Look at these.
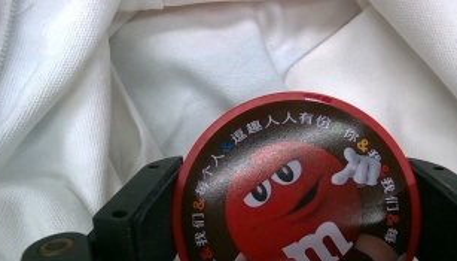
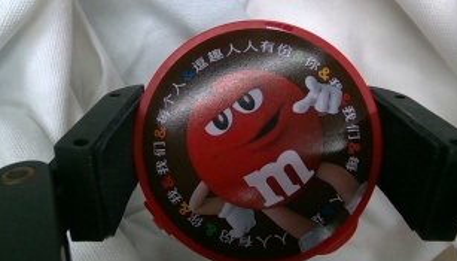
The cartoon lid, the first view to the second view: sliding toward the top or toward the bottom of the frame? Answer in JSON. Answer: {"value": "toward the top"}
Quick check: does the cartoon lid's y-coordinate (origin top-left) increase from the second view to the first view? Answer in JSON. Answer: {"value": "yes"}
